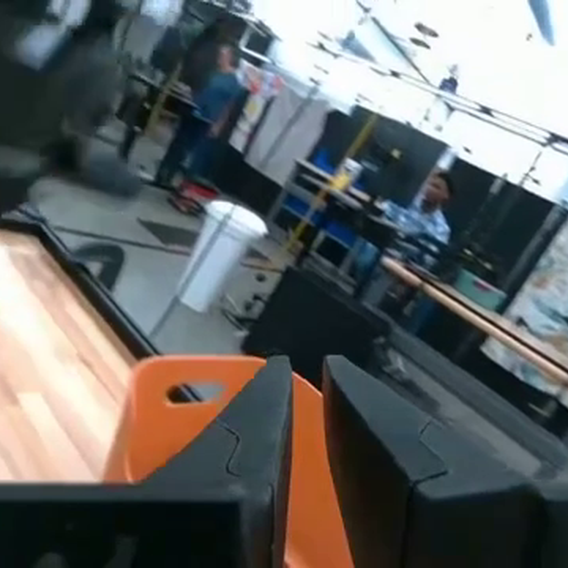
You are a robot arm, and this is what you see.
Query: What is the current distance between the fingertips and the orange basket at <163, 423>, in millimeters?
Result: About 290 mm
